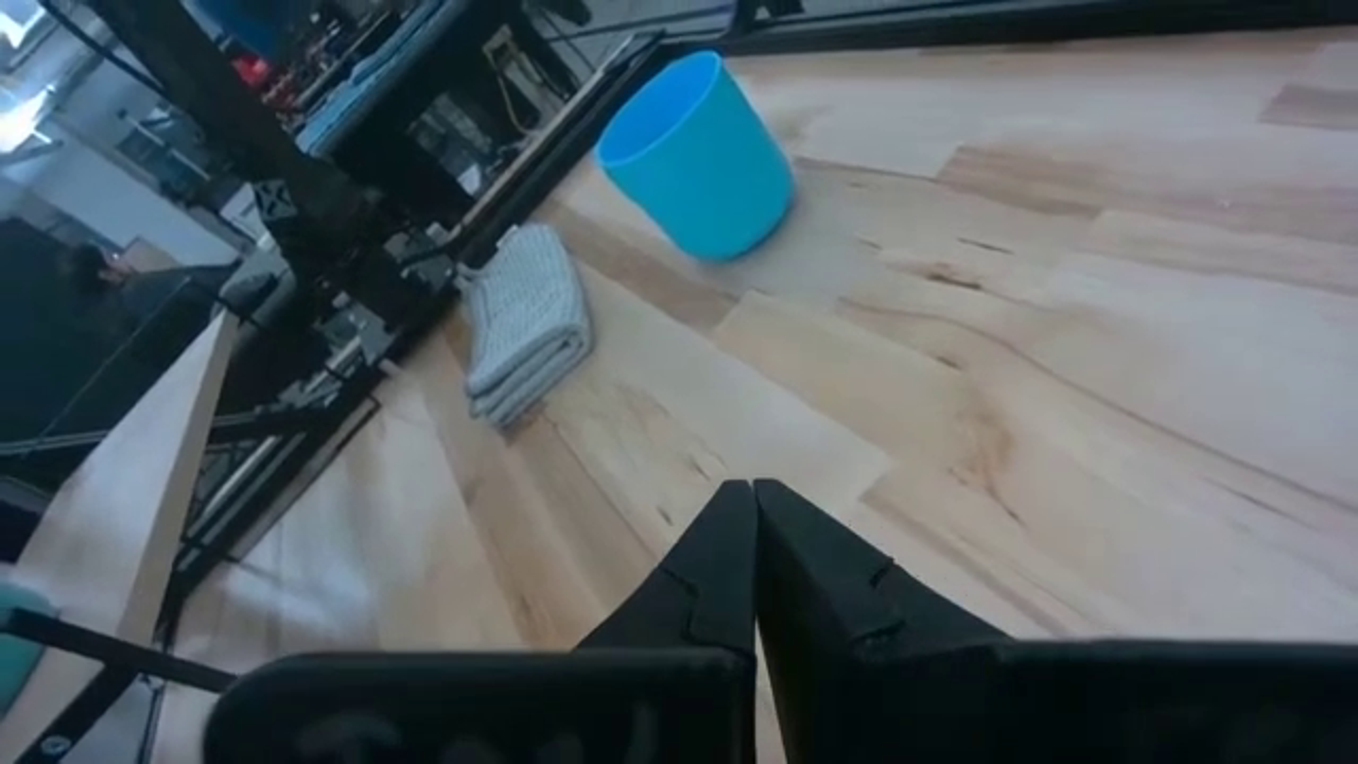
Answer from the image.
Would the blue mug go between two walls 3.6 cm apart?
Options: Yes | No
No
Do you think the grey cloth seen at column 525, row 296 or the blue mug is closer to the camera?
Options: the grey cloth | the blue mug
the blue mug
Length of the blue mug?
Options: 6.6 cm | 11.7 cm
11.7 cm
